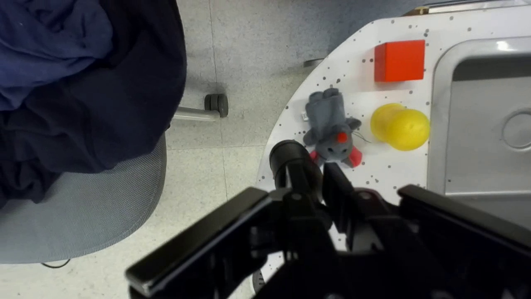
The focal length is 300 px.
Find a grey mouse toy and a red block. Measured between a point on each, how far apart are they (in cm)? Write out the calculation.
Grey mouse toy: at (330, 120), depth: about 24.6 cm
Red block: at (400, 60), depth: about 22.7 cm
Difference across the image: about 6.5 cm
Depth difference = 24.6 - 22.7 = 1.9 cm
Straight-line distance = sqrt(difference across the image^2 + depth difference^2) = sqrt(6.5^2 + 1.9^2) = 6.8 cm
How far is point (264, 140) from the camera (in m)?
0.832
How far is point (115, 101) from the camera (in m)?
0.307
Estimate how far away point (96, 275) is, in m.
0.949
